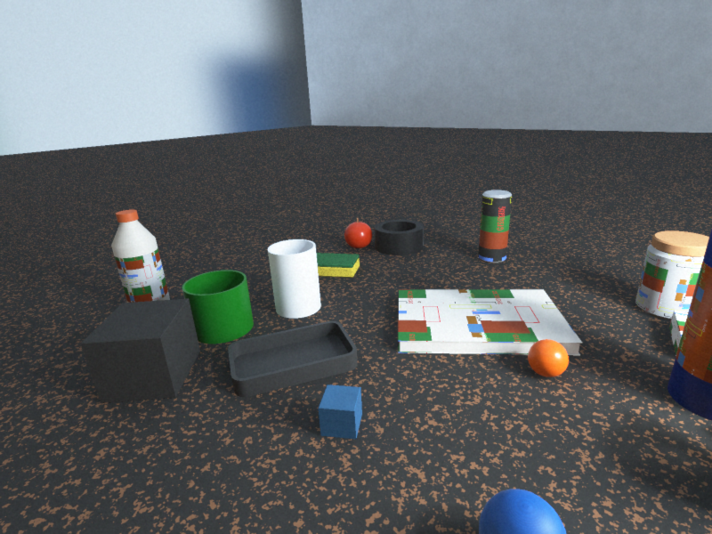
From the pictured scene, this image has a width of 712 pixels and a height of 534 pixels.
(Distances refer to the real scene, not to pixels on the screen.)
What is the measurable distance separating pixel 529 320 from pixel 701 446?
0.223m

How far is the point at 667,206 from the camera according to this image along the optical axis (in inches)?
44.29

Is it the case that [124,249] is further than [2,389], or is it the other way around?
[124,249]

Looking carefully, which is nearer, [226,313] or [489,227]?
[226,313]

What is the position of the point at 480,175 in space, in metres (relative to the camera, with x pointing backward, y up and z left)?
(-1.670, 0.363, -0.494)

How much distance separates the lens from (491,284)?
0.728 meters

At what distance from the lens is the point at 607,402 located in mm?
443

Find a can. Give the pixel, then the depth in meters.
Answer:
(494, 226), 0.786 meters

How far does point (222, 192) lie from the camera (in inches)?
63.12

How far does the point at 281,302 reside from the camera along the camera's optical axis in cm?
64.5

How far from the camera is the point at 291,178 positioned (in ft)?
5.986

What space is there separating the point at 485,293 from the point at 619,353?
0.195 meters

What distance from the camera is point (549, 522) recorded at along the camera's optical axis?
269mm

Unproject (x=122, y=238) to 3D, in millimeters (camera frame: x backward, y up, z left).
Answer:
(-654, 45, 364)

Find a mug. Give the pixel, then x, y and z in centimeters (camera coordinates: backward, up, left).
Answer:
[295,278], at (-62.4, -1.7, 9.1)

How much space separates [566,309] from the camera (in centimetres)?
63.4

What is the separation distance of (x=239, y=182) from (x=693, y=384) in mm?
1668

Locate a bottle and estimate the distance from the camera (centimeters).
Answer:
[138,260], 66.3 centimeters

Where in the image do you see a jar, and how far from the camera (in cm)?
[670,272], 56.6 cm

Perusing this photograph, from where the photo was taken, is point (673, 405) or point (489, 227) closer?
point (673, 405)

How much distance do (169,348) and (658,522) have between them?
0.480 metres
